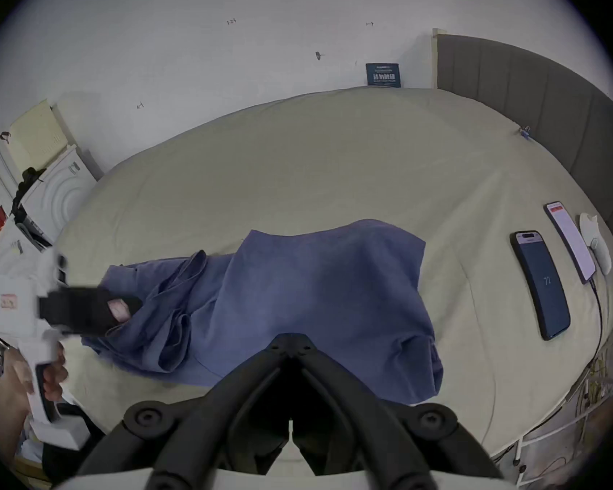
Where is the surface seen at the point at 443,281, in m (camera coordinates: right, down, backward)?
(0.141, 0.037, -0.181)

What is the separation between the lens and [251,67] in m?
0.699

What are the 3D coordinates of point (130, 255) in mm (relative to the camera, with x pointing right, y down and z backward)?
(-316, 20, -282)

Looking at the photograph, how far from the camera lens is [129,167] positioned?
0.719 metres

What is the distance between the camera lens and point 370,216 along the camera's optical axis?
0.247 m

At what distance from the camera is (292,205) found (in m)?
0.283

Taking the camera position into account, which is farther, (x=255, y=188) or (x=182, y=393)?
(x=255, y=188)

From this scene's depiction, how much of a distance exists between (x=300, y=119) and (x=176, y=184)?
375 millimetres

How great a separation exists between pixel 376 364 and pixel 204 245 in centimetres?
25.1

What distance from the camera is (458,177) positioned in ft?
0.865

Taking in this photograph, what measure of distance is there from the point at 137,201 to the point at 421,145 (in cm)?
67.6

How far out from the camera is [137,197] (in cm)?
42.5

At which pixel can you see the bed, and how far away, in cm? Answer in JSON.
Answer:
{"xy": [323, 161], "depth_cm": 33.9}

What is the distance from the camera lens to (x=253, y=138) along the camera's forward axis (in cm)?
47.4

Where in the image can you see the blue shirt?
(323, 297)

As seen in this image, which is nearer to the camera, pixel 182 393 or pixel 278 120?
pixel 182 393

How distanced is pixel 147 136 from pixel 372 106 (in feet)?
3.957

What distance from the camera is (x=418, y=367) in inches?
4.15

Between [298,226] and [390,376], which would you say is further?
[298,226]
